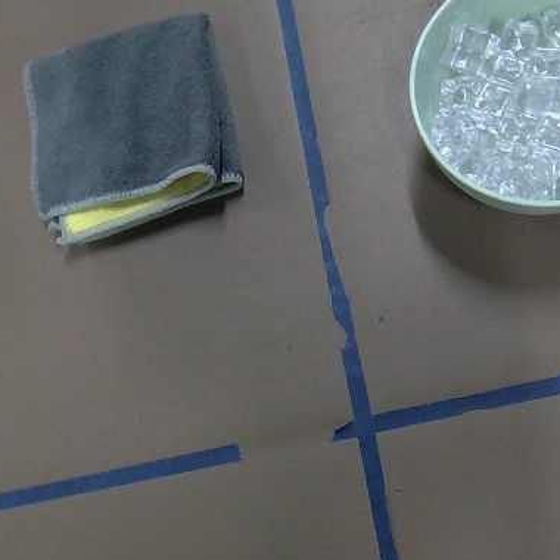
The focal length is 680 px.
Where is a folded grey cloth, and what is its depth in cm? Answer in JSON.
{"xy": [131, 118], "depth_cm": 41.1}
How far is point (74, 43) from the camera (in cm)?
44.4
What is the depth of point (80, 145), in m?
0.413
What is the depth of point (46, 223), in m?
0.423
